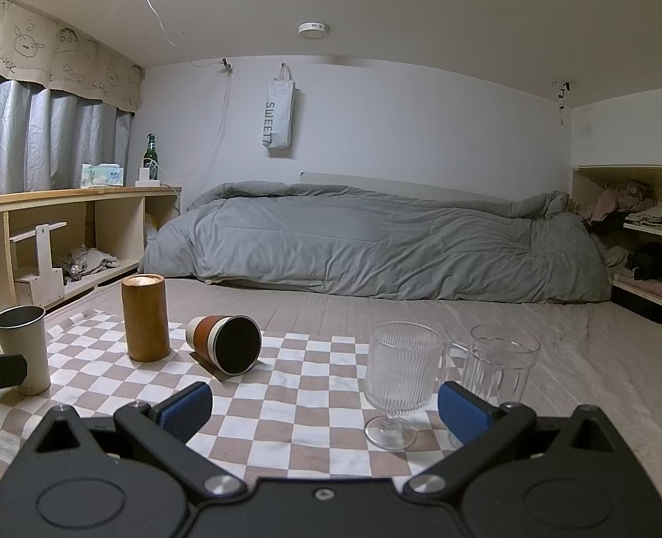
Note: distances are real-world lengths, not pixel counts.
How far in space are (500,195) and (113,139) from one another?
184.5 centimetres

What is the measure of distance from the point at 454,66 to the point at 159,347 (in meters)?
1.617

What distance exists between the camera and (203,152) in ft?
4.894

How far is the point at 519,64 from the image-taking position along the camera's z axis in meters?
1.165

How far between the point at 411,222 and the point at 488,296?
0.413 metres

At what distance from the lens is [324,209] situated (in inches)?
53.19

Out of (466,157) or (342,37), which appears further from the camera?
(466,157)

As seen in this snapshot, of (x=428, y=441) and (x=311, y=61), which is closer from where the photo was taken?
(x=428, y=441)

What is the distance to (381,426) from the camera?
36.5 centimetres

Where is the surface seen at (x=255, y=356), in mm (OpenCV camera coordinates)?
(-110, 125, 487)

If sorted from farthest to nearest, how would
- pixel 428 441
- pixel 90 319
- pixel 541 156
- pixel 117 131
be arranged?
pixel 541 156, pixel 117 131, pixel 90 319, pixel 428 441

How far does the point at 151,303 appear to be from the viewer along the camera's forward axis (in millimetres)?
458

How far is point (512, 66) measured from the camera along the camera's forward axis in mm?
1203

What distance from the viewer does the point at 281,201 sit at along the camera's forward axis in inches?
54.34

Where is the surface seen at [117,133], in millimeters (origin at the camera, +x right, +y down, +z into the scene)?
(-1006, -670, 1353)

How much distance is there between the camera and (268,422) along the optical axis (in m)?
0.360

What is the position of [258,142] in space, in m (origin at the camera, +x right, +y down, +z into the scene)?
(-0.325, -0.579, 1.491)

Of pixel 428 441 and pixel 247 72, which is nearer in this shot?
pixel 428 441

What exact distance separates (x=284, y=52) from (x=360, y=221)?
885mm

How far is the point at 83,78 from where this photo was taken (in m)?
0.972

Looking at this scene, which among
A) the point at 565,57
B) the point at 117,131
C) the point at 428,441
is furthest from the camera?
the point at 117,131

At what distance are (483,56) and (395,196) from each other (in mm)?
765

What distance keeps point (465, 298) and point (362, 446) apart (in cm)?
96.2
